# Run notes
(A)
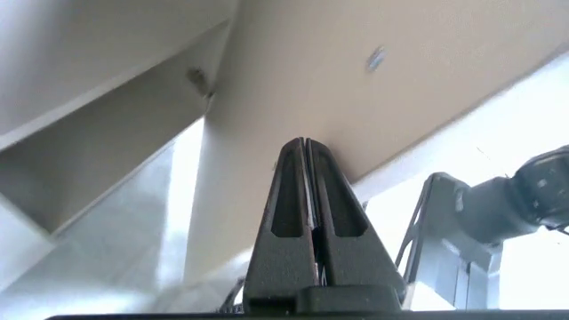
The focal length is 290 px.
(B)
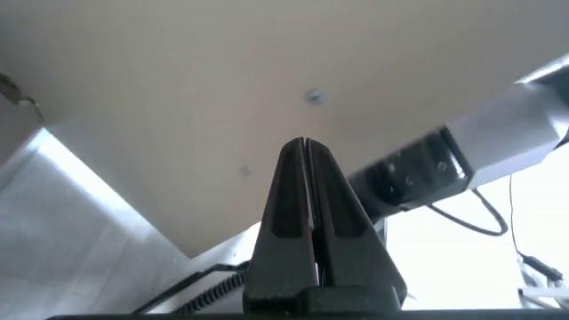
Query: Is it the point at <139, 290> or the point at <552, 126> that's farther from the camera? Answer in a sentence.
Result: Of the pair the point at <139, 290> and the point at <552, 126>, the one farther out is the point at <139, 290>.
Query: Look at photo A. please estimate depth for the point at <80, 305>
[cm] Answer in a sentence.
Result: The point at <80, 305> has a depth from the camera of 55.9 cm.
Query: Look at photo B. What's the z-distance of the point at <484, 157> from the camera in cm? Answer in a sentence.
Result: The image puts the point at <484, 157> at a depth of 28.6 cm.
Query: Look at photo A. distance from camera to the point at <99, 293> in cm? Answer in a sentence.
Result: Along the camera's viewing axis, the point at <99, 293> is 57.9 cm out.
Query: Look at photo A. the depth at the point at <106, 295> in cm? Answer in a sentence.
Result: Along the camera's viewing axis, the point at <106, 295> is 58.5 cm out.
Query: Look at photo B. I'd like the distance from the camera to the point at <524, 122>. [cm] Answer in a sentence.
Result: The camera depth at the point at <524, 122> is 28.6 cm.
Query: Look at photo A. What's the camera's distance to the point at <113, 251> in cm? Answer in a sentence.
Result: Relative to the camera, the point at <113, 251> sits at a depth of 60.9 cm.
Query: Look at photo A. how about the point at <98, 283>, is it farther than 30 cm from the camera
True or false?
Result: True
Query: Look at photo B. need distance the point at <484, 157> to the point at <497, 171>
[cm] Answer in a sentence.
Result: Between the point at <484, 157> and the point at <497, 171>, the distance is 2.3 cm.
